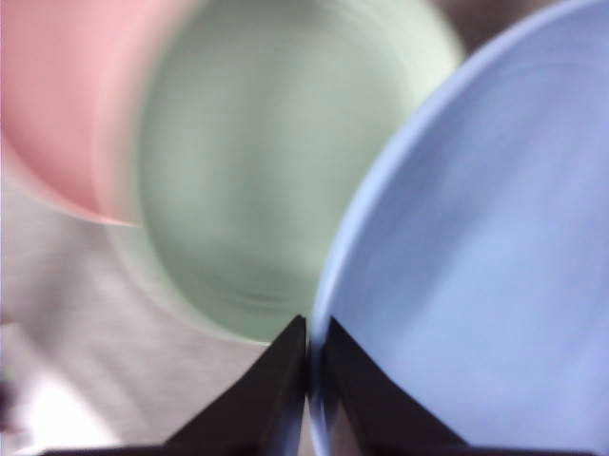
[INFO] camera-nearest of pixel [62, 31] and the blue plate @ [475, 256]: The blue plate @ [475, 256].
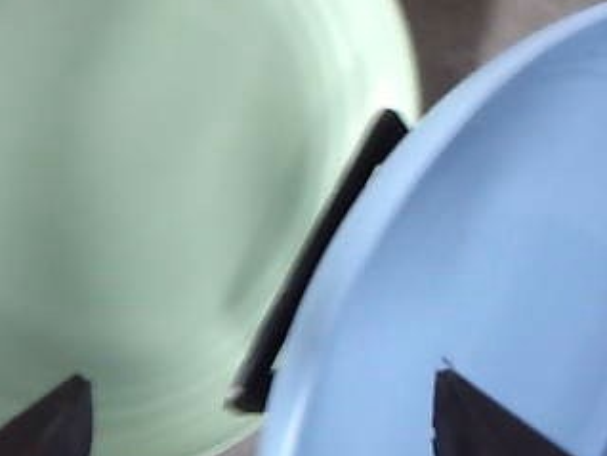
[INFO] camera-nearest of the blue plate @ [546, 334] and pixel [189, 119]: The blue plate @ [546, 334].
